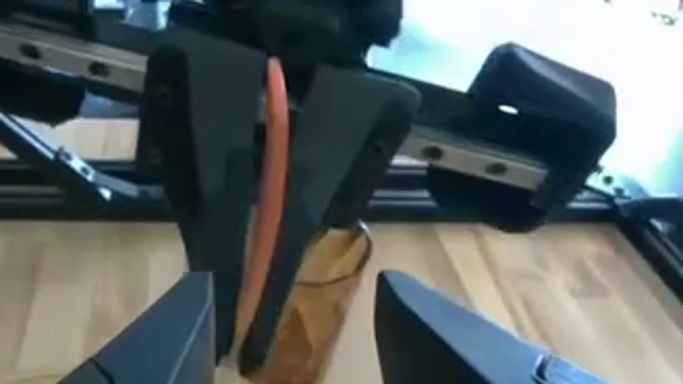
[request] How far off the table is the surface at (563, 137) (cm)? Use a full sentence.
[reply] Measured up from the table, the surface at (563, 137) is at 28.6 cm.
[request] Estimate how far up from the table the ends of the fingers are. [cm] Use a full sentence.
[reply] The fingertips are 30.2 cm off the table.
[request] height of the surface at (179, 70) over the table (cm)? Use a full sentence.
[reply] Measured up from the table, the surface at (179, 70) is at 30.4 cm.
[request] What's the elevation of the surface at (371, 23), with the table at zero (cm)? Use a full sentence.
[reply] Relative to the table, the height of the surface at (371, 23) is 30.9 cm.
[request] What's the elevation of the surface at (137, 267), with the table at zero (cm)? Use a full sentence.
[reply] The surface at (137, 267) is 0.0 cm above the table.
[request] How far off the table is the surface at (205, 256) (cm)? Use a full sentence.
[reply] The surface at (205, 256) is 27.9 cm above the table.
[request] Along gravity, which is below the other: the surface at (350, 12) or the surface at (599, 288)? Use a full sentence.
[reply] Of the surface at (350, 12) and the surface at (599, 288), the surface at (599, 288) is lower.
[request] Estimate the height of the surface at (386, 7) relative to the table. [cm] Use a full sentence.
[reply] Relative to the table, the height of the surface at (386, 7) is 31.2 cm.
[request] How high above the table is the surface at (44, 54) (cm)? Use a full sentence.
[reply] Relative to the table, the height of the surface at (44, 54) is 29.6 cm.
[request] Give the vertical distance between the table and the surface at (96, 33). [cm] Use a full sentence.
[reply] The surface at (96, 33) is 30.0 cm above the table.
